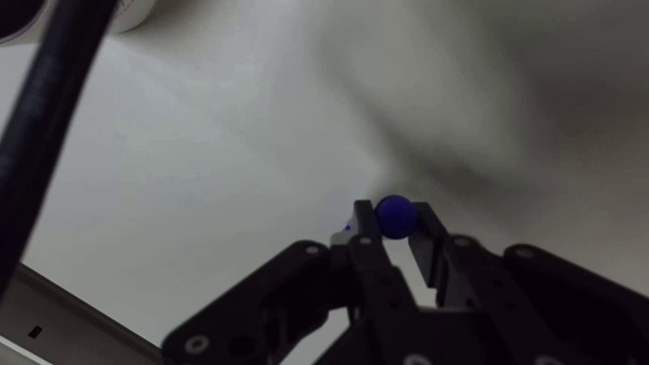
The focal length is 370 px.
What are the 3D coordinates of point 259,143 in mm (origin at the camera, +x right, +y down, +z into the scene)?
(-46, -28, 255)

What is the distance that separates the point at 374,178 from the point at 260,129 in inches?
3.45

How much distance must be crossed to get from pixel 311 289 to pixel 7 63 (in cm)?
25.0

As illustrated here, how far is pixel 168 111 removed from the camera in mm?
246

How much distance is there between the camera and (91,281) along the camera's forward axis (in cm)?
30.4

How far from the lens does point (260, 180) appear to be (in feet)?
0.876

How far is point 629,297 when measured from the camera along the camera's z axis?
3.92 inches

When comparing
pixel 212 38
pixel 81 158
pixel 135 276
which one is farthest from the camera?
pixel 135 276

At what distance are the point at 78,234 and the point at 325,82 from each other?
0.221 meters

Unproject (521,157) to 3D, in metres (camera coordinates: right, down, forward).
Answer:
(0.135, -0.018, 0.257)

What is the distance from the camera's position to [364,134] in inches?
9.99

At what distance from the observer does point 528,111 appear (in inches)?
9.57

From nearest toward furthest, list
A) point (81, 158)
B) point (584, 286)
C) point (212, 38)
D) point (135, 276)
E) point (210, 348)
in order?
point (210, 348)
point (584, 286)
point (212, 38)
point (81, 158)
point (135, 276)

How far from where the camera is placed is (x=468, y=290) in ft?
0.330

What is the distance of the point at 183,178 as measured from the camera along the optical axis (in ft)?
0.872

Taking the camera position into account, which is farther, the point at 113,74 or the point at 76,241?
the point at 76,241

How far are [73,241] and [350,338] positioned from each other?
285 mm

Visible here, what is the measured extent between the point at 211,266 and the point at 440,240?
21.5 centimetres

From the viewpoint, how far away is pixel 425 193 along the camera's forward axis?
0.269 meters

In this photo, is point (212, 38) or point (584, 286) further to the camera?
point (212, 38)

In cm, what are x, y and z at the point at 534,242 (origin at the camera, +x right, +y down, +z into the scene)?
(16.1, 4.5, 28.8)

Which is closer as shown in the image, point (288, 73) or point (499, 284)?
point (499, 284)

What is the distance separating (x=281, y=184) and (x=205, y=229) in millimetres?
71
